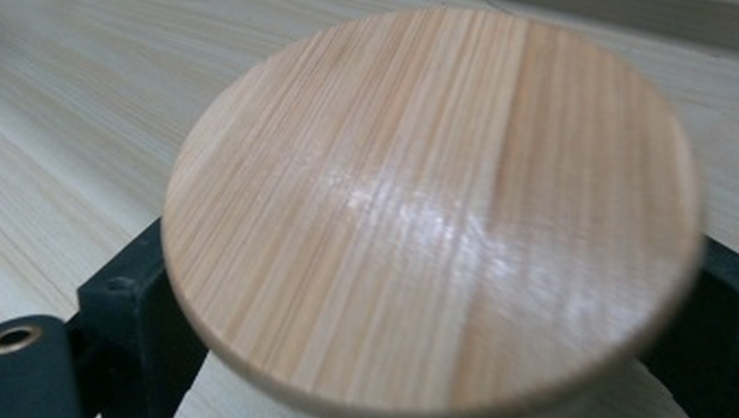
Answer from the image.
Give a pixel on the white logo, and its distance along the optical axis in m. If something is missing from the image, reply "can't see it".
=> can't see it
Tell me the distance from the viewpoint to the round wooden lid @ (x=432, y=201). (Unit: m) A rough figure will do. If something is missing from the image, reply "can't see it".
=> Estimated at 0.06 meters.
